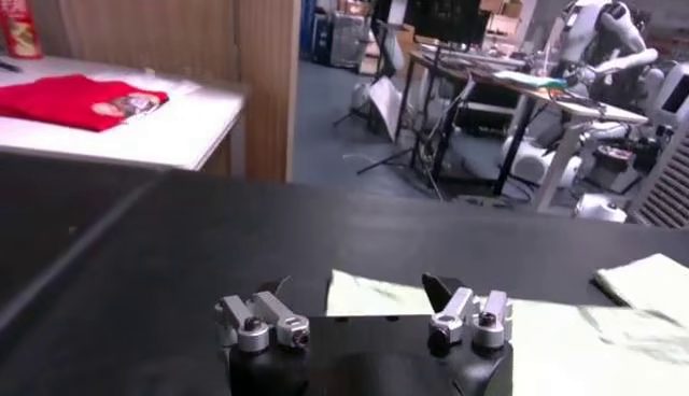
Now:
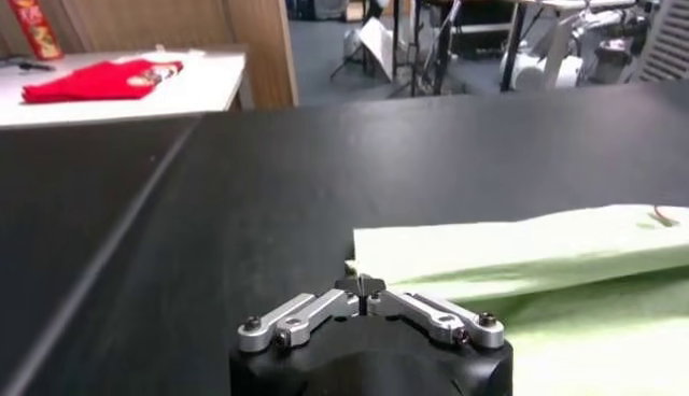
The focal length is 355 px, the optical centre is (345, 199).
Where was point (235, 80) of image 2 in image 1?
[221, 128]
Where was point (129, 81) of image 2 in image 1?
[96, 106]
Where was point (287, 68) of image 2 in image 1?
[287, 122]
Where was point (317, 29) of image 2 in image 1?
[328, 75]
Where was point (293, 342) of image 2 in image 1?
moved
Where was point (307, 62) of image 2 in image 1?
[313, 106]
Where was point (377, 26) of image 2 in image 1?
[388, 85]
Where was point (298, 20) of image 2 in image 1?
[312, 63]
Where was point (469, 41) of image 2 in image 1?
[474, 117]
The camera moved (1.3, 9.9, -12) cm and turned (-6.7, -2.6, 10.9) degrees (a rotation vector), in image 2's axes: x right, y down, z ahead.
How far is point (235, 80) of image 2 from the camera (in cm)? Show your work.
Same point in image 1: (221, 128)
Lens distortion: small
Without the rotation = (221, 128) rotated by (6.7, 2.6, -10.9) degrees = (221, 109)
Parallax in y = 109 - 80 = 29 px
Pixels from centre = 109 - 199 = -90 px
Depth = (focal length · move down - pixels from centre · move ahead) / parallax = (355 · 9.9 - (-90) · (-12)) / 29 = (3514.5 - 1080) / 29 = 2434.5 / 29 = 83.9 cm
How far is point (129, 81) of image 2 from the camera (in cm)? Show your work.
Same point in image 1: (96, 106)
Lens distortion: small
Without the rotation = (96, 106) rotated by (6.7, 2.6, -10.9) degrees = (96, 112)
Parallax in x = 96 - 129 = -33 px
Pixels from centre = 96 - 345 = -249 px
Depth = (focal length · move right - pixels from centre · move ahead) / parallax = (355 · 1.3 - (-249) · (-12)) / (-33) = (461.5 - 2988) / (-33) = -2526.5 / (-33) = 76.6 cm
